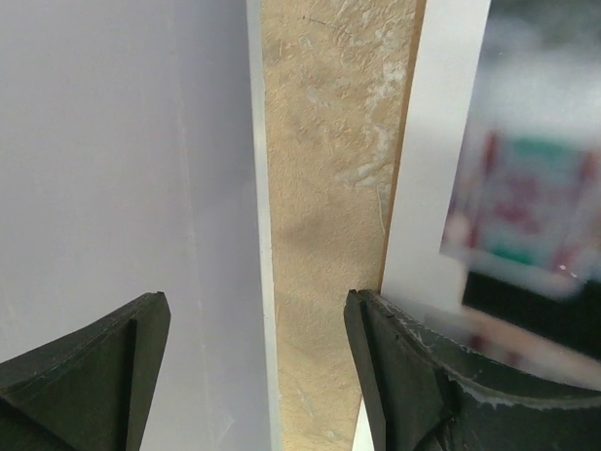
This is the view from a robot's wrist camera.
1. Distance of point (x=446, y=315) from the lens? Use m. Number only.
0.13
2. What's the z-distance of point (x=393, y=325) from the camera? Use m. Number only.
0.11
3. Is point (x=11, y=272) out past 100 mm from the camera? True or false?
True
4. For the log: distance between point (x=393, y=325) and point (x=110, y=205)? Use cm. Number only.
12
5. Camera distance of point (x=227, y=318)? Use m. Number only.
0.23
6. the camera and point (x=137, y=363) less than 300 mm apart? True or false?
True
